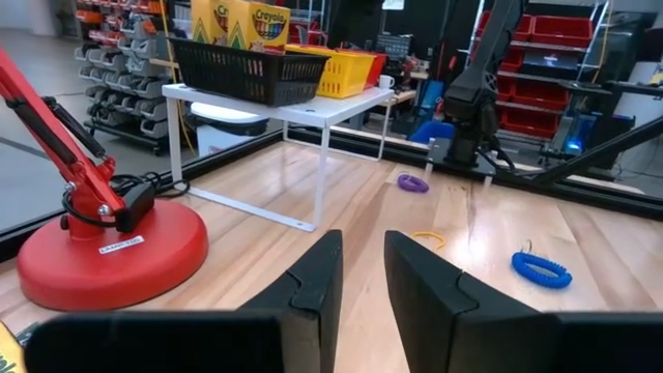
By how much, and which way, is the box seen at (259,21) off to the side of the gripper? 89 mm to the left
In the gripper's own coordinates, how far up or down is the yellow bin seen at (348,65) from its approach axis? 58 mm up
how far forward along the tool axis is the yellow bin relative to the finger tips 352 mm
From the hand camera, give the box seen at (259,21)'s vertical offset from the gripper centerline. 102 mm up
Going 100 mm along the direction the fingers point: short of the box seen at (259,21) still? Answer yes or no. yes
